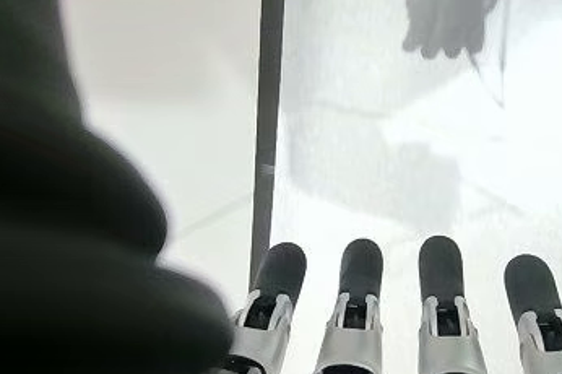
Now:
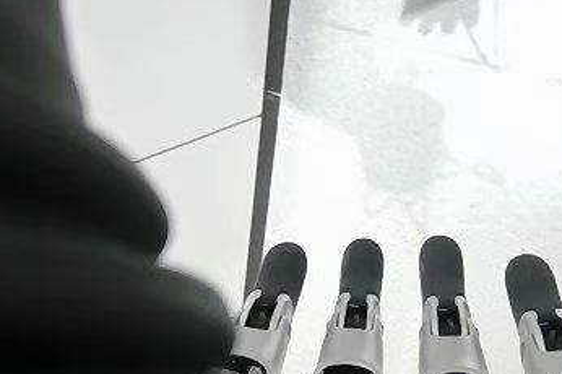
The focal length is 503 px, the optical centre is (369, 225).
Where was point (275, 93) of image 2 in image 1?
[269, 166]
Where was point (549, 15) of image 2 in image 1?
[529, 86]
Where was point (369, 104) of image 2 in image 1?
[361, 175]
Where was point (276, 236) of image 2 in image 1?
hidden
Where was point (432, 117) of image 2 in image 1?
[423, 185]
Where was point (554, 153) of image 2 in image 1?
[546, 216]
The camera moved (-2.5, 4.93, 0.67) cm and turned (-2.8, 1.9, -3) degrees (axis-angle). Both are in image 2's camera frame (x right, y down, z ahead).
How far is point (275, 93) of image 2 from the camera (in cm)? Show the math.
In image 1: (269, 166)
Lens distortion: small
Corrected for the turn = (269, 166) rotated by (2.8, -1.9, 3) degrees = (255, 135)
Disparity in y = 135 - 93 = 42 px
Pixels from centre = 135 - 225 = -90 px
Depth = (focal length × move down - pixels from centre × move ahead) / disparity = (503 × 4.93 - (-90) × 0.67) / 42 = (2479.79 - (-60.3)) / 42 = 2540.09 / 42 = 60.5 cm
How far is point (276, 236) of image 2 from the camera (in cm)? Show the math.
In image 1: hidden, so can't triangulate
Depth ≈ 66.6 cm
